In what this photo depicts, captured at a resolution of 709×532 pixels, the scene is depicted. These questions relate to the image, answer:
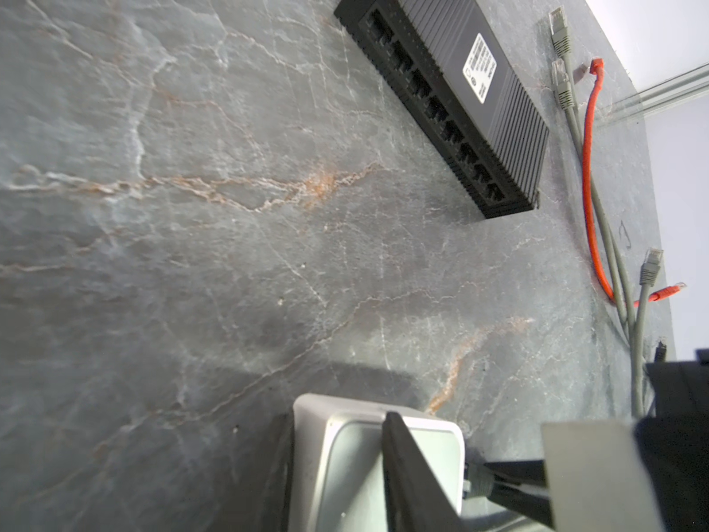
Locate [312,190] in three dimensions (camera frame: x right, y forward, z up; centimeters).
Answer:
(-1.7, 11.8, 2.8)

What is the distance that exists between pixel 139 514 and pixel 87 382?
0.04 m

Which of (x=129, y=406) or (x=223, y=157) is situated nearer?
(x=129, y=406)

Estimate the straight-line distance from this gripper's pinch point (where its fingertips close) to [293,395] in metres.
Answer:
0.02

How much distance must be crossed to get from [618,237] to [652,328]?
155 mm

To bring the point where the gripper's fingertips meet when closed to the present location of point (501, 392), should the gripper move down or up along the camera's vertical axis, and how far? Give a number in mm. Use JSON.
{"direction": "down", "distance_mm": 21}

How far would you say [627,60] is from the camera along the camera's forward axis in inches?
21.74

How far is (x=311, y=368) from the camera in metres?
0.11

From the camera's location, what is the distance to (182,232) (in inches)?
3.44

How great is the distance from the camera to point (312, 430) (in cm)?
8.3

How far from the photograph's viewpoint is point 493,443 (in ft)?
0.58

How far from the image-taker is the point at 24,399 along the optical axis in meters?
0.06

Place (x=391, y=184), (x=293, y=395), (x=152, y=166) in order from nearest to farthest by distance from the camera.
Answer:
1. (x=152, y=166)
2. (x=293, y=395)
3. (x=391, y=184)

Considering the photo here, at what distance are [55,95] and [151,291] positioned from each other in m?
0.05

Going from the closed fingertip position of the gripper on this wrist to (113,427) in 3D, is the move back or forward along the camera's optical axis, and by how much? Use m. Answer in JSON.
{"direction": "back", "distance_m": 0.021}

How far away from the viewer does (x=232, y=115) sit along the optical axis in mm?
101

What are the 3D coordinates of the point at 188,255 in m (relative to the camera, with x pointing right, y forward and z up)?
(-0.051, 0.088, 0.003)

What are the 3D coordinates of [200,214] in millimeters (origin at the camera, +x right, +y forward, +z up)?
(-49, 91, 15)

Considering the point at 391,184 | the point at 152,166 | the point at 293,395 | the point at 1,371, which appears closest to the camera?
the point at 1,371

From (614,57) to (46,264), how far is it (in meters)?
0.70

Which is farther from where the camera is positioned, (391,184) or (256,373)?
(391,184)

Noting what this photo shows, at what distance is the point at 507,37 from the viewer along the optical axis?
0.820ft

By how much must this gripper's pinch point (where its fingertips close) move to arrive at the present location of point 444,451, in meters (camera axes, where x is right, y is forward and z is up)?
(0.038, 0.011, -0.009)

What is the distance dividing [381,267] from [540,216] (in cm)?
18.1

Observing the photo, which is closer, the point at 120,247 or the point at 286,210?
the point at 120,247

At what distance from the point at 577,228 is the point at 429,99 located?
23.2cm

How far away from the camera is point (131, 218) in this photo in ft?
0.26
